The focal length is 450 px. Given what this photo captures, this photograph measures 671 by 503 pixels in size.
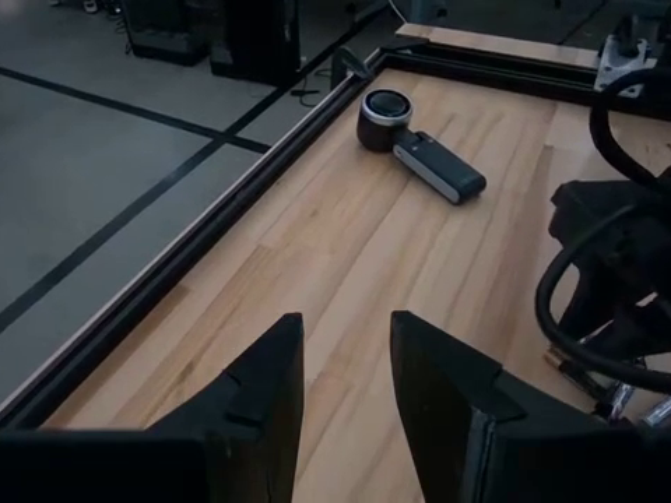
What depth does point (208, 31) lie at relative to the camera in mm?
2494

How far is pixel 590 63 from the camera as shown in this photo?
2.231 ft

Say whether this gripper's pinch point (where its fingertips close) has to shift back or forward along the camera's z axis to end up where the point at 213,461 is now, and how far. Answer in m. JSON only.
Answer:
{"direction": "back", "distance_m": 0.072}

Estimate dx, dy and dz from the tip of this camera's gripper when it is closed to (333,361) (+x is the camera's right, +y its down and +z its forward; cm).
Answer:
(-0.3, 6.4, 23.7)

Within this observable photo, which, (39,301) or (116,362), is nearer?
(116,362)

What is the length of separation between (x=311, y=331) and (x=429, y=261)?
131 millimetres

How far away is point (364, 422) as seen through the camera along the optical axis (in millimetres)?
313

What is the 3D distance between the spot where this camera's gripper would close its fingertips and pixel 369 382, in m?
0.239

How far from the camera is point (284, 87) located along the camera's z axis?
7.903 feet

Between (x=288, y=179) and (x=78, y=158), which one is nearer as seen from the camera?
(x=288, y=179)

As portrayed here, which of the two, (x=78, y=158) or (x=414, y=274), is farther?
(x=78, y=158)

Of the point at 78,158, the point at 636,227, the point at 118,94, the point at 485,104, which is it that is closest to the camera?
the point at 636,227

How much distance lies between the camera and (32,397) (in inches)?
11.80

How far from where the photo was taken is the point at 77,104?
2.300 metres

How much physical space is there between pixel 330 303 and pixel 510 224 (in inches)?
7.96

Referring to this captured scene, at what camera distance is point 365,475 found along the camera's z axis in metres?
0.289

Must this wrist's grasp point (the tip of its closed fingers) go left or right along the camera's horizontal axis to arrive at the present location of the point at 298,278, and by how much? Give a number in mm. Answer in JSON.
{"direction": "left", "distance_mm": 35}

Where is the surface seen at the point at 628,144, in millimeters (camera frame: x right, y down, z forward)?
(338, -124, 551)

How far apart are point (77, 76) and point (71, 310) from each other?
183.2 cm

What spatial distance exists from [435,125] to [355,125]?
0.329 ft

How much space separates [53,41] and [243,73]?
1533 millimetres

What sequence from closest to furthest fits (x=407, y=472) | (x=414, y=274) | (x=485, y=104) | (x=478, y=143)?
(x=407, y=472) < (x=414, y=274) < (x=478, y=143) < (x=485, y=104)

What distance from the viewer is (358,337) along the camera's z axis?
36.2 cm

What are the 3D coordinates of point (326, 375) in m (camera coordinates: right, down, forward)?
(-0.007, 0.092, 0.339)

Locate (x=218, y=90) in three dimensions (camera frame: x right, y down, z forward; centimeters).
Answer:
(-63.3, -87.3, 240.7)

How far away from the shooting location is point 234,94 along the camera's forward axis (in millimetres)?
2367

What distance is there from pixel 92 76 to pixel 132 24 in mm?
411
